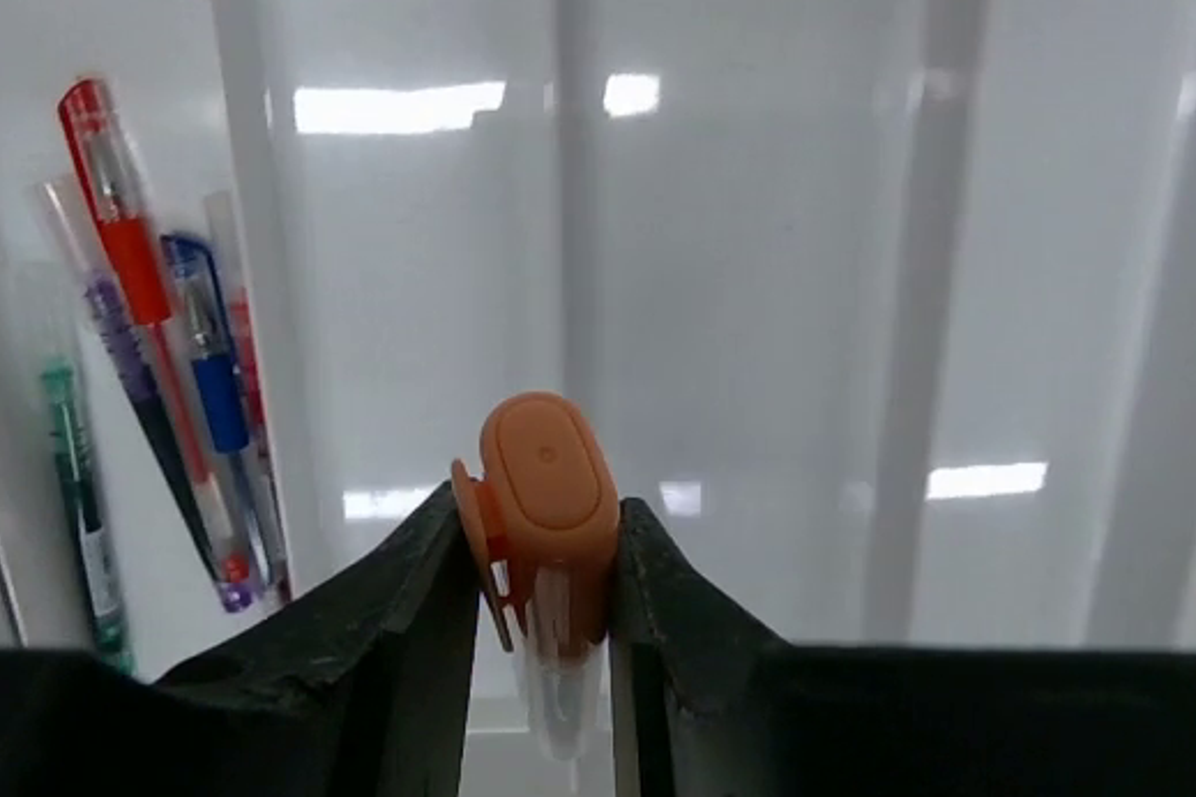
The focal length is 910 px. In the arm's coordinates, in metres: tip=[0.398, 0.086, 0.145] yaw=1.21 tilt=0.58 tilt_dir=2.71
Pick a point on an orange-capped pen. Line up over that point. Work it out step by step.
Orange-capped pen: pixel (544, 517)
Going straight down, the gripper lands at: (543, 507)
Error right in the picture ≈ 0.001 m
Error up in the picture ≈ 0.006 m
Picture right, in the arm's axes = (cos(yaw), sin(yaw)) = (cos(1.21), sin(1.21)) = (0.353, 0.936)
Picture up, in the arm's axes = (-sin(yaw), cos(yaw)) = (-0.936, 0.353)
Move = error right * picture right + error up * picture up = 0.001 * (0.353, 0.936) + 0.006 * (-0.936, 0.353) = (-0.005, 0.003) m
Goal = tip + move = (0.398, 0.086) + (-0.005, 0.003) = (0.393, 0.089) m
Length of the move = sqrt((-0.005)^2 + 0.003^2) = 0.006 m
Lined up before moving (within 0.02 m)? 0.006 < 0.02, so yes
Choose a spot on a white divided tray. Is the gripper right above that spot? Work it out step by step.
White divided tray: pixel (766, 190)
Going straight down, the gripper lands at: (543, 507)
Error right in the picture ≈ 0.064 m
Error up in the picture ≈ 0.042 m
Picture right, in the arm's axes = (cos(yaw), sin(yaw)) = (cos(1.21), sin(1.21)) = (0.353, 0.936)
Picture up, in the arm's axes = (-sin(yaw), cos(yaw)) = (-0.936, 0.353)
Move = error right * picture right + error up * picture up = 0.064 * (0.353, 0.936) + 0.042 * (-0.936, 0.353) = (-0.017, 0.075) m
Goal = tip + move = (0.398, 0.086) + (-0.017, 0.075) = (0.381, 0.161) m
Length of the move = sqrt((-0.017)^2 + 0.075^2) = 0.077 m
Lined up (within 0.02 m)? 0.077 >= 0.02, so no
